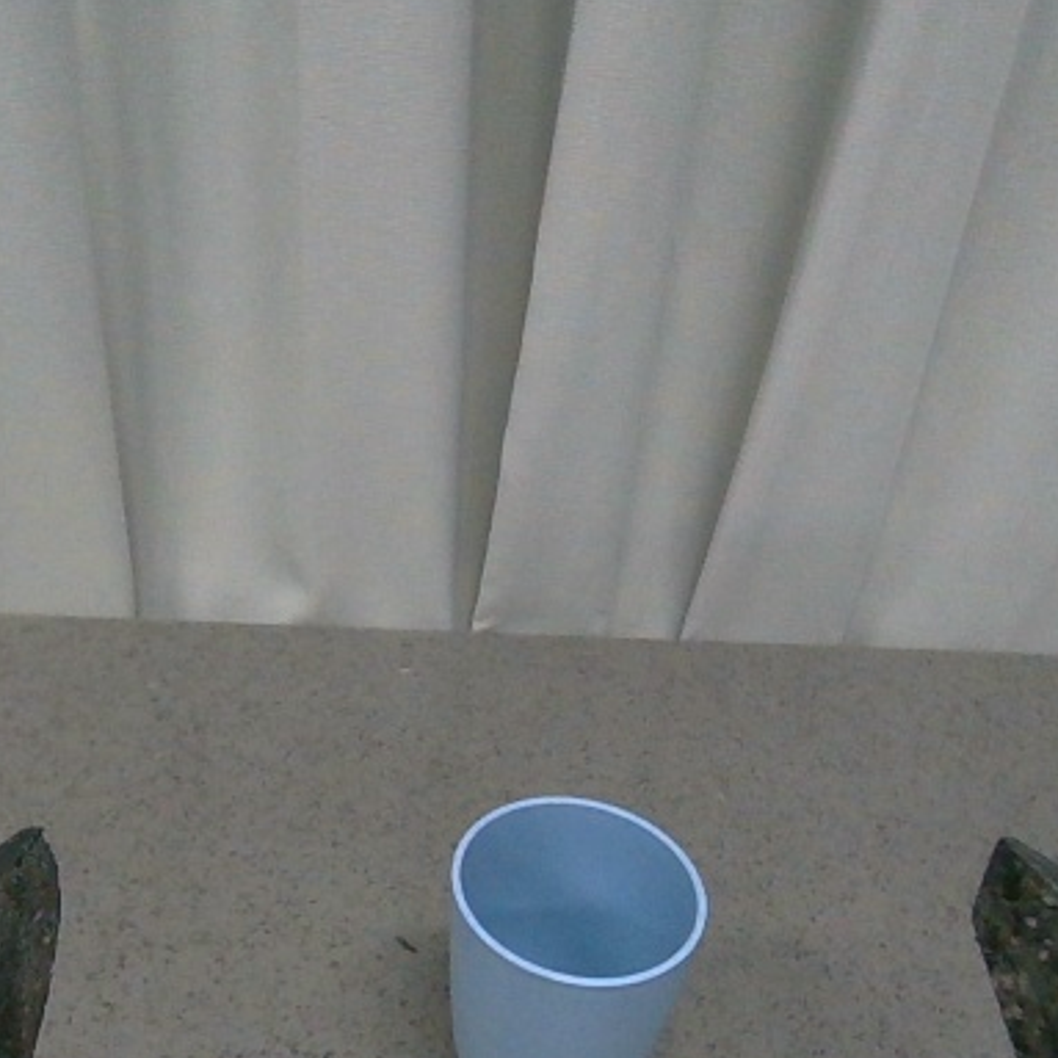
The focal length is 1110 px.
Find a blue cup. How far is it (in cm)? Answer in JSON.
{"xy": [578, 899], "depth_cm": 39.5}
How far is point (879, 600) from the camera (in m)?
0.670
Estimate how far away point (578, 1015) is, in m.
0.322
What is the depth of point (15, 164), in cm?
52.0
